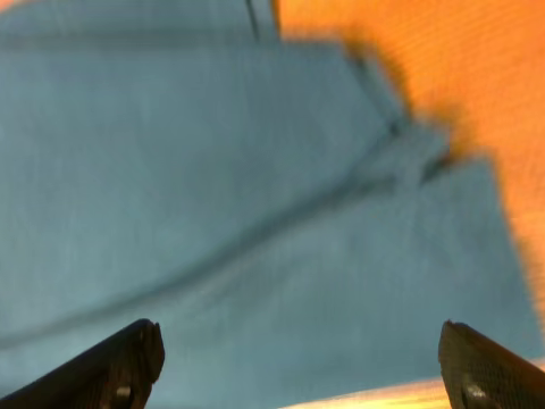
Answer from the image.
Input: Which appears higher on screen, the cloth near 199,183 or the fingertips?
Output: the cloth near 199,183
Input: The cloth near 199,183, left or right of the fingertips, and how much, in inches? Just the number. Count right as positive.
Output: -2.7
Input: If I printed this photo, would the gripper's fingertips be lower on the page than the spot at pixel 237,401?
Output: no
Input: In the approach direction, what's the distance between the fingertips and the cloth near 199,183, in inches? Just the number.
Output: 6.1
